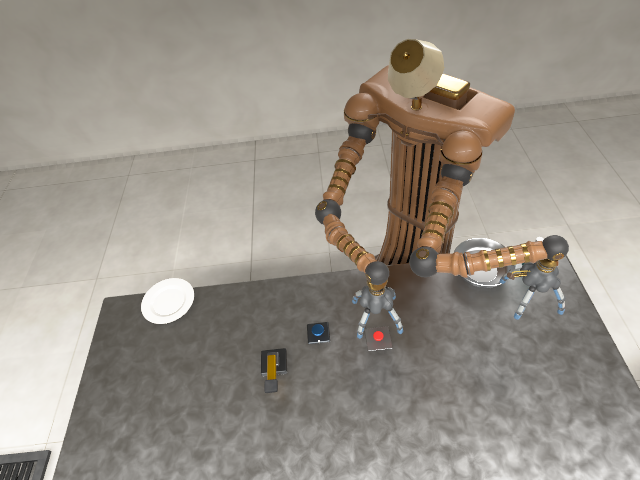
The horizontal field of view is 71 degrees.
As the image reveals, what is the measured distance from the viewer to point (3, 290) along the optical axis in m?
3.453

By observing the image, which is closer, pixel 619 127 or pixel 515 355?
pixel 515 355

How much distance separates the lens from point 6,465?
2.559 metres

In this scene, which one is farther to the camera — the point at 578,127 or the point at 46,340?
the point at 578,127

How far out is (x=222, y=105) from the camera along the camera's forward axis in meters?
4.060

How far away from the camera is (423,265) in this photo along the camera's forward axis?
1.538 metres

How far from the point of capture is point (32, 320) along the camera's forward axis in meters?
3.246

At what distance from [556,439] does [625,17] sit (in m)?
3.705

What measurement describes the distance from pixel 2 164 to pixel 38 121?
732mm

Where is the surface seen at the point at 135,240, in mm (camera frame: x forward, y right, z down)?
(3663, -1514, 4)

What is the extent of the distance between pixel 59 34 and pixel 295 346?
3.208 metres

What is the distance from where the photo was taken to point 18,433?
2.718 m

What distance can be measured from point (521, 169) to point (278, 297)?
8.699 feet

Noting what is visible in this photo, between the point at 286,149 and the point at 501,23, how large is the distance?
211.0 cm

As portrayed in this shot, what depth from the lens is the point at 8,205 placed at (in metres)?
4.095

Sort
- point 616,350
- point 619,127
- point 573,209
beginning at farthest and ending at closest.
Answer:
point 619,127, point 573,209, point 616,350

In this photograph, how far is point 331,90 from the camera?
13.202 ft

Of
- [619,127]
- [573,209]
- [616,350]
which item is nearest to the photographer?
[616,350]

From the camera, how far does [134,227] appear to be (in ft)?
12.338

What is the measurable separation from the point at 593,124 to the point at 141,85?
4.044 metres

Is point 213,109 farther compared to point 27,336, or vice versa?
point 213,109

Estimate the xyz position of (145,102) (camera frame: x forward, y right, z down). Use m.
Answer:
(3.981, -1.556, -1.226)

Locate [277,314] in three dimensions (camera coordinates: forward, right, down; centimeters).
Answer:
(208.8, -19.9, 34.8)
